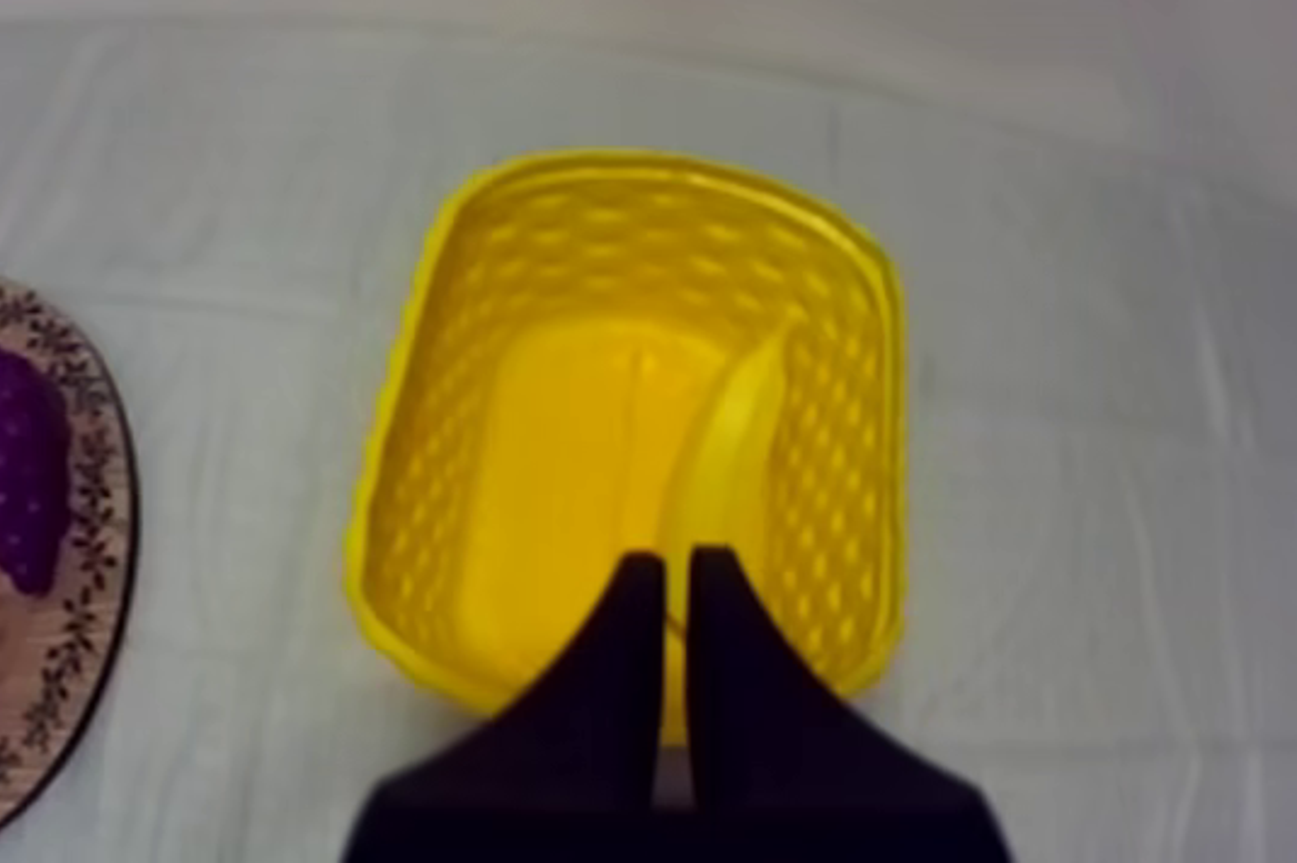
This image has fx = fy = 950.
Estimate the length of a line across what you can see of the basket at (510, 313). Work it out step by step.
True size ≈ 18.2 cm
Edge pixels: (380, 399), (903, 491)
Size in the image = sqrt((903 - 380)^2 + (491 - 399)^2) = 531 px
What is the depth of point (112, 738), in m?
0.32
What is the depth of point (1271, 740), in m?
0.41
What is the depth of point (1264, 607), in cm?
44.3
